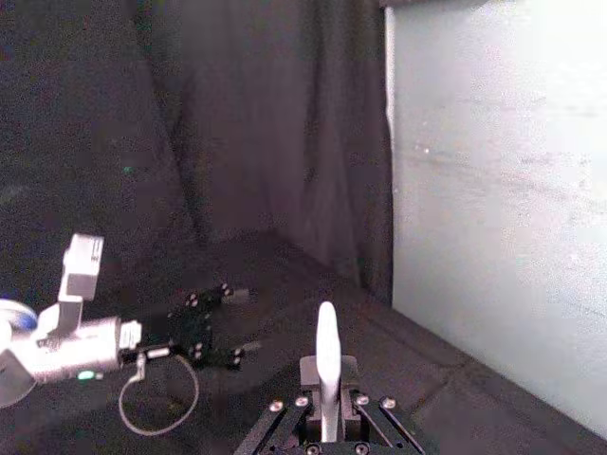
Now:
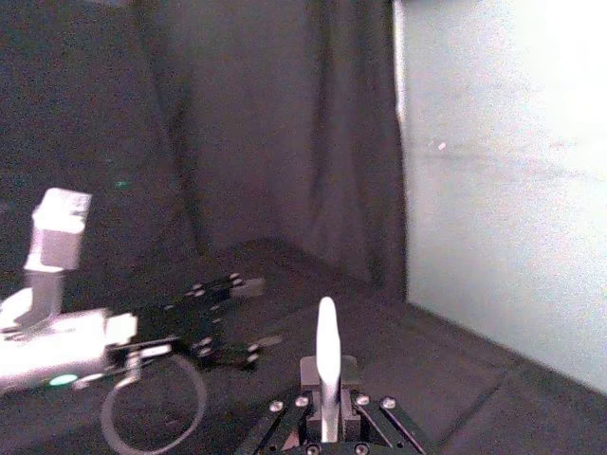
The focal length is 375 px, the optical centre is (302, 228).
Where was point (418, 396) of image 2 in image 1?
[377, 390]
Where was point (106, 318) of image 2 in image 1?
[118, 325]
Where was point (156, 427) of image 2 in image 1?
[159, 408]
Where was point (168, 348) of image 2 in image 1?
[168, 350]
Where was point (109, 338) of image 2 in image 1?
[122, 344]
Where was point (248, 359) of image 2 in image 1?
[234, 361]
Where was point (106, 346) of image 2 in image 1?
[120, 350]
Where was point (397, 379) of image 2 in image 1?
[362, 374]
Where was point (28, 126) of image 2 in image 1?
[41, 132]
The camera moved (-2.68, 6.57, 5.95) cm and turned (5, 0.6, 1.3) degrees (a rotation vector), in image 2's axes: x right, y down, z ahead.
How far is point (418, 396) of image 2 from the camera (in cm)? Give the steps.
Same point in image 1: (377, 390)
Lens distortion: small
Without the rotation = (377, 390) rotated by (-5, -0.6, -1.3) degrees = (380, 428)
Shift in x = 380 - 418 = -38 px
Pixels from centre = 380 - 302 = 78 px
Depth = (focal length * move right - pixels from centre * move ahead) / shift = (375 * (-2.68) - 78 * 5.95) / (-38) = (-1005 - 464.1) / (-38) = -1469.1 / (-38) = 38.7 cm
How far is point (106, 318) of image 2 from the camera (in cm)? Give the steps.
Same point in image 1: (118, 325)
Lens distortion: small
Without the rotation = (118, 325) rotated by (-5, -0.6, -1.3) degrees = (111, 366)
Shift in y = 366 - 318 = 48 px
Pixels from centre = 366 - 228 = 138 px
Depth = (focal length * move down - pixels from centre * move ahead) / shift = (375 * 6.57 - 138 * 5.95) / 48 = (2463.75 - 821.1) / 48 = 1642.65 / 48 = 34.2 cm
